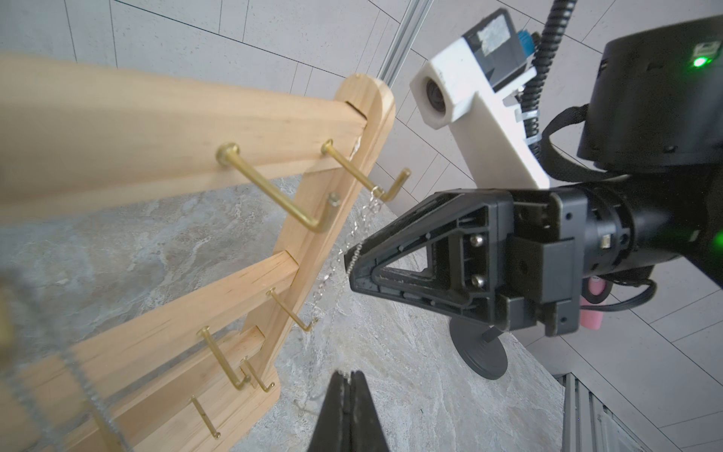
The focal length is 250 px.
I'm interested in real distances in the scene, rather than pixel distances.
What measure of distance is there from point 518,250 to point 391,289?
0.231ft

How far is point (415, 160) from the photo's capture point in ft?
2.099

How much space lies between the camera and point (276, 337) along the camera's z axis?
202 millimetres

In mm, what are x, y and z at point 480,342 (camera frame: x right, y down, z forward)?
(228, 175, 445)

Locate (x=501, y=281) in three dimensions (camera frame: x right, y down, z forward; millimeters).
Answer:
(83, 23, 139)

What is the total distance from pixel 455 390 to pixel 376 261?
1.084 ft

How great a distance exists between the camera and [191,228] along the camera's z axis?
0.352m

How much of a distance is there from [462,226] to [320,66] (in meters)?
0.504

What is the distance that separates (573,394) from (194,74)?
0.843 m

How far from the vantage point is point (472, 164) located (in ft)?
0.538

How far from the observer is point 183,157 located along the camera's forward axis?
0.063 m

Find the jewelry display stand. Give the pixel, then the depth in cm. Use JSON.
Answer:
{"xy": [156, 117], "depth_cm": 5.5}

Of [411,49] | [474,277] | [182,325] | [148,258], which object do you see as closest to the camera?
[182,325]

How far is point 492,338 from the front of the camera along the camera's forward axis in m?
0.450

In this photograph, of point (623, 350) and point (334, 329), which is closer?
point (334, 329)

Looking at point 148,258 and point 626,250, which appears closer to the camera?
point 626,250

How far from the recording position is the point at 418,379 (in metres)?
0.358

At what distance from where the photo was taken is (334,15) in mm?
462
